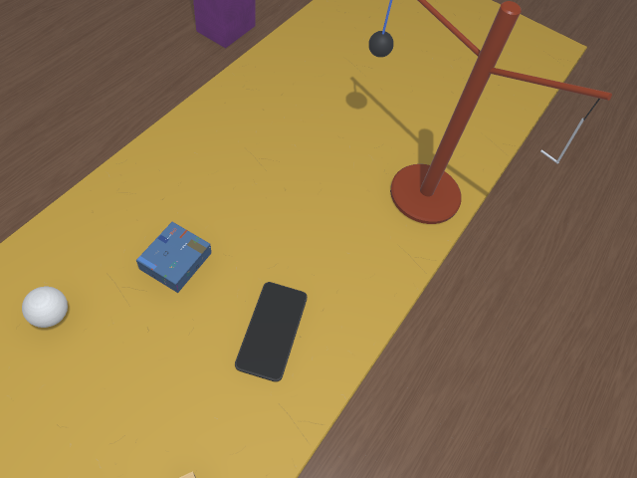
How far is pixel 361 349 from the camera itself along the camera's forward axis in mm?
799

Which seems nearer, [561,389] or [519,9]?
[519,9]

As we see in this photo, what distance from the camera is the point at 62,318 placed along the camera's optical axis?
0.753 metres

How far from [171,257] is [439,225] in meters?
0.449

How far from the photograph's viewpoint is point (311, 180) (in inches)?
37.58

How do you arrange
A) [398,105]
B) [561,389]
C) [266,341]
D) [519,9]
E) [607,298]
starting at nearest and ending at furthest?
[519,9] < [266,341] < [398,105] < [561,389] < [607,298]

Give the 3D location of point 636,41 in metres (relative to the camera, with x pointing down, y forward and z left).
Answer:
(-0.842, 2.302, -1.355)

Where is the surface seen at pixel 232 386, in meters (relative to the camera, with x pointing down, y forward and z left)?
(0.205, 0.750, 0.119)

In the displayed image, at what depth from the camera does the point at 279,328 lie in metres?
0.794

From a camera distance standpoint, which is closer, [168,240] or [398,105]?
[168,240]

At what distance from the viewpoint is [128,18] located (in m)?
2.034

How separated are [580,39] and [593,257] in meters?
1.097

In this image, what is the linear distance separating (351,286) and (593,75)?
1817mm

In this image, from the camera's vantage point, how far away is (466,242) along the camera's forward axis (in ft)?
5.445

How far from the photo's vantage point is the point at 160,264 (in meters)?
0.804

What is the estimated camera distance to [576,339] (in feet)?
5.005

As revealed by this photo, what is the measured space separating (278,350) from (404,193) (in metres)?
0.358

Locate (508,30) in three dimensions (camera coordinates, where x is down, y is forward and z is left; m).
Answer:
(-0.254, 0.658, -0.231)

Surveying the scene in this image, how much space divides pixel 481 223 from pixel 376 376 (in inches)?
24.44

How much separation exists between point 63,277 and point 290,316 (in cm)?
34.5

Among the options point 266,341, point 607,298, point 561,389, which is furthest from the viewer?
point 607,298

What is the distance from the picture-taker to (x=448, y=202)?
0.944 metres

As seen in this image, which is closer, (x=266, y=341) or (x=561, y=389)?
(x=266, y=341)
